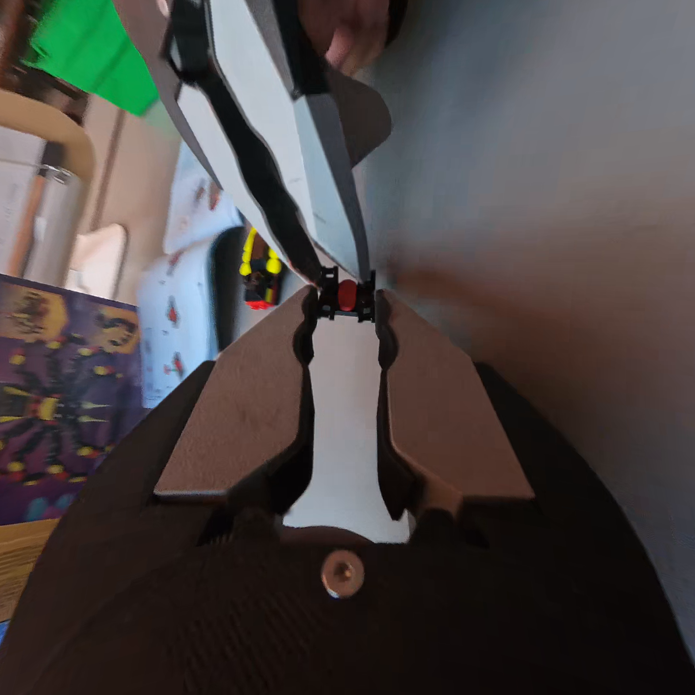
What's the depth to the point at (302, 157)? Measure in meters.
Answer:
about 0.112m
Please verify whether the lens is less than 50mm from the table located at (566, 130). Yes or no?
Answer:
no
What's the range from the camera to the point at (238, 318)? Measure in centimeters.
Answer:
about 22.9cm
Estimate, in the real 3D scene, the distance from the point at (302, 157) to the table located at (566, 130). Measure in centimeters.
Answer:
about 9.9cm
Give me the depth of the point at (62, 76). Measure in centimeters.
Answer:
about 34.9cm
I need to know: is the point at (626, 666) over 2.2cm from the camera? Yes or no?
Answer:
yes
